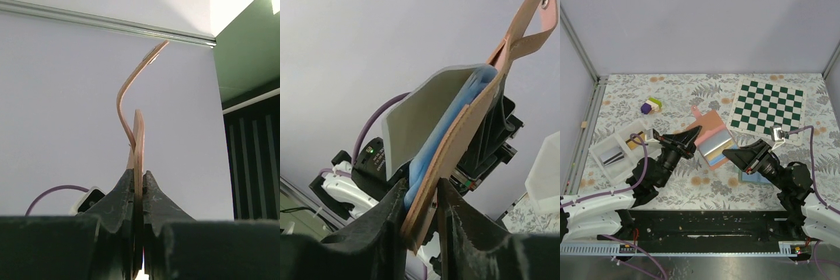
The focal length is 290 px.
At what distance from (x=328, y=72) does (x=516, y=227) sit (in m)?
0.609

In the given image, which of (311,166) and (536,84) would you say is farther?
(311,166)

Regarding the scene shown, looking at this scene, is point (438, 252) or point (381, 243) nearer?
point (381, 243)

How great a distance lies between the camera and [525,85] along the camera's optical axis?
0.766 metres

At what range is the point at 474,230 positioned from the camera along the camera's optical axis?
0.081 meters

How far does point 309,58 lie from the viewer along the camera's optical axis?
0.771 m

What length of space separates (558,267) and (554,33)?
0.833 meters

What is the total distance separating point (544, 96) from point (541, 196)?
312 millimetres

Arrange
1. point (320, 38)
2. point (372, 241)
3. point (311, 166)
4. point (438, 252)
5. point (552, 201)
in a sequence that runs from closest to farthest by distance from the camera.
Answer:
point (372, 241) → point (438, 252) → point (552, 201) → point (320, 38) → point (311, 166)

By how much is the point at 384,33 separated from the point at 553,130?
0.514 metres

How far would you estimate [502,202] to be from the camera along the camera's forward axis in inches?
32.37

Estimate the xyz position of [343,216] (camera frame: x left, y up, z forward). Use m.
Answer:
(0.149, -0.149, 0.558)

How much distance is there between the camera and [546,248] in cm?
3.3

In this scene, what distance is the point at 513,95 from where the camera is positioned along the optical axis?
0.772 m

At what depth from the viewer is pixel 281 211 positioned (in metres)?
0.833

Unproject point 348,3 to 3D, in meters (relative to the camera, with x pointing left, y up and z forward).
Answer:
(0.179, 0.344, 0.745)

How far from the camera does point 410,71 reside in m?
0.768

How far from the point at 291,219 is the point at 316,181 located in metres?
0.399

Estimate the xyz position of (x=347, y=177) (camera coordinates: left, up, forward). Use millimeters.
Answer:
(123, -64, 494)

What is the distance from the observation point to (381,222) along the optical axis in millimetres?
88

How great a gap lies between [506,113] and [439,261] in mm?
289

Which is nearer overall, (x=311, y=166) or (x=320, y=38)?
(x=320, y=38)

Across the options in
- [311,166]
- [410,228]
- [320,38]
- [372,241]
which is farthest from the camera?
[311,166]
